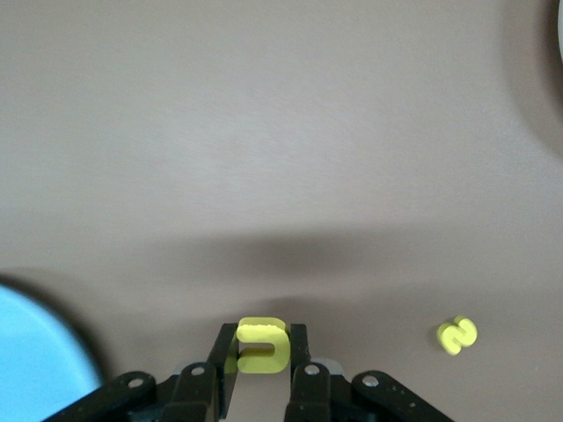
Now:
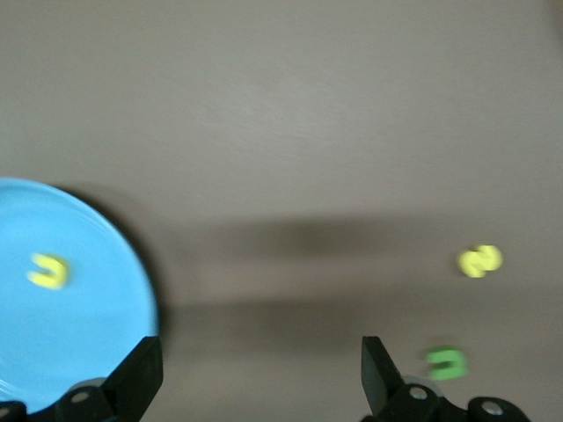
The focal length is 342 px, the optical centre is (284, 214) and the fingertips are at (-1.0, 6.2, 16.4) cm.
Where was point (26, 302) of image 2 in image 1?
out of view
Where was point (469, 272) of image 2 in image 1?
[448, 348]
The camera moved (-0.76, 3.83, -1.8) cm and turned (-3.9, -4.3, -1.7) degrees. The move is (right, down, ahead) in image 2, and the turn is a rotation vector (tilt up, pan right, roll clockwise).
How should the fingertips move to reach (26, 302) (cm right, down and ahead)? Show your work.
In image 1: out of view, so can't triangulate
Depth ≈ 26.5 cm
Right of the camera ≈ -20.2 cm
Down from the camera ≈ 6.9 cm
Offset = (right, down, depth) - fingertips = (-20.2, 6.9, 26.5) - (-1.0, 6.2, 16.4) = (-19.2, 0.7, 10.1) cm
Between the fingers? no
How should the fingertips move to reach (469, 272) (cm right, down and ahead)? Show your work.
In image 1: (448, 348)
Lens distortion: small
With the camera's turn undone = (448, 348) rotated by (3.9, 4.3, 1.7) degrees = (472, 332)
Parallax in y = 332 - 272 = 60 px
Pixels from centre = 332 - 214 = 118 px
Depth = (focal length * move down - pixels from centre * move ahead) / parallax = (342 * 3.83 - 118 * (-1.8)) / 60 = (1309.86 - (-212.4)) / 60 = 1522.26 / 60 = 25.4 cm
Right of the camera = (x - centre x) * depth / focal length = (469 - 284) * 25.4 / 342 = 13.7 cm
Down from the camera = (y - centre y) * depth / focal length = (272 - 214) * 25.4 / 342 = 4.3 cm
Offset = (right, down, depth) - fingertips = (13.7, 4.3, 25.4) - (-1.0, 6.2, 16.4) = (14.7, -1.9, 9.0) cm
Between the fingers? no
